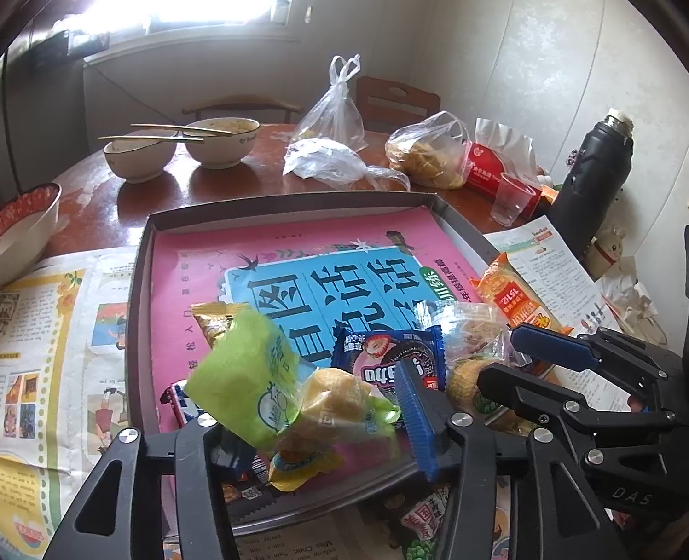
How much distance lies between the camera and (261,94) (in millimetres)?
996

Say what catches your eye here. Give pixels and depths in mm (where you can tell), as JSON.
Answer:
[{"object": "grey tray", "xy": [137, 298], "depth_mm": 143}, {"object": "black flask", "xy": [592, 174]}, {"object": "green milk-candy pack", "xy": [251, 377], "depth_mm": 89}, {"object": "plastic cup", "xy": [512, 197], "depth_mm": 385}]

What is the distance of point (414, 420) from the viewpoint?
8.5cm

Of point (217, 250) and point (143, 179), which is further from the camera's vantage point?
point (143, 179)

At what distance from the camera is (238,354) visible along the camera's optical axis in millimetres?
94

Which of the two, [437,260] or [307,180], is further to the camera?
[307,180]

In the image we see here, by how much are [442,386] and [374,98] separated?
122.8cm

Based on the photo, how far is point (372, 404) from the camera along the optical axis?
118mm

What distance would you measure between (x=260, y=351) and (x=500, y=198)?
0.442 metres

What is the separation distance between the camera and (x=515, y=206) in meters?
0.394

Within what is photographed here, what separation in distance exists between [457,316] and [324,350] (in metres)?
0.090

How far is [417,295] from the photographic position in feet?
0.753

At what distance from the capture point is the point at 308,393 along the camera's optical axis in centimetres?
10.6

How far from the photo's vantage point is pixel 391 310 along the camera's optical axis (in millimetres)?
210

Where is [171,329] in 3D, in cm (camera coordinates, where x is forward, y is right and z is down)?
(15.7, -11.1, 3.1)

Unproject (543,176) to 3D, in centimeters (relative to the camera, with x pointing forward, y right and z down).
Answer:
(55.4, 50.3, -26.5)

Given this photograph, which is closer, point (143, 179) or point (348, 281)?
point (348, 281)

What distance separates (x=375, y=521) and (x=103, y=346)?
20.7cm
